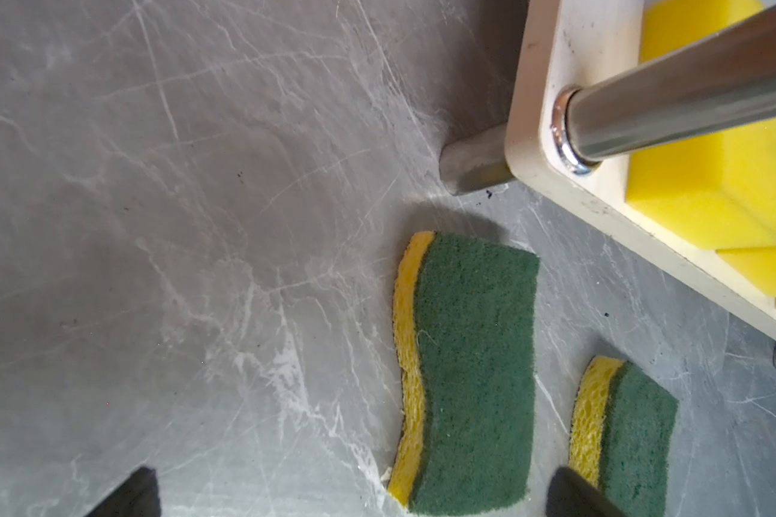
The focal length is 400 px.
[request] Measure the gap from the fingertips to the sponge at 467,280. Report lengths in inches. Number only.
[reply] 4.3
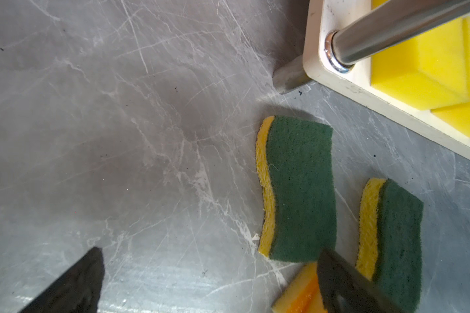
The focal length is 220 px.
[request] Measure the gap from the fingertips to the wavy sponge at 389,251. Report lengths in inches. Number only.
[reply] 9.0
